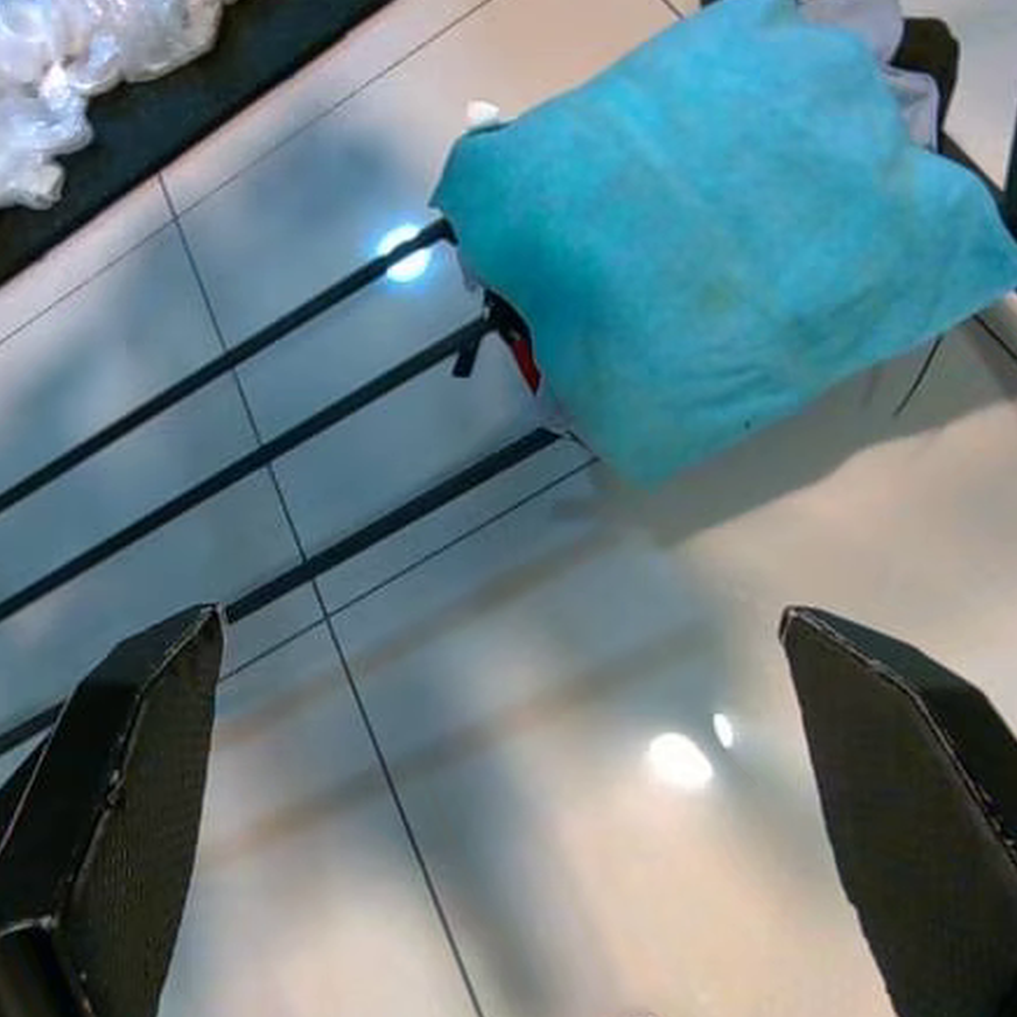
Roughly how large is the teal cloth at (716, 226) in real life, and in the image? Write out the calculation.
Real size ≈ 25.4 cm
Edge pixels: (531, 326), (903, 127)
Apparent size = √((903 − 531)² + (326 − 127)²) = 422 px
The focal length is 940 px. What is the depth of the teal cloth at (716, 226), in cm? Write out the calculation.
Depth = focal length × real size ÷ apparent size = 940 × 25.4 ÷ 422 = 56.6 cm
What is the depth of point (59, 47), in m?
1.14
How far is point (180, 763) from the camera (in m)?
0.10
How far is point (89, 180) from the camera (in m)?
1.11
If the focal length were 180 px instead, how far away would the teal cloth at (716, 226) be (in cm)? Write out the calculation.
Depth = focal length × real size ÷ apparent size = 180 × 25.4 ÷ 422 = 10.8 cm
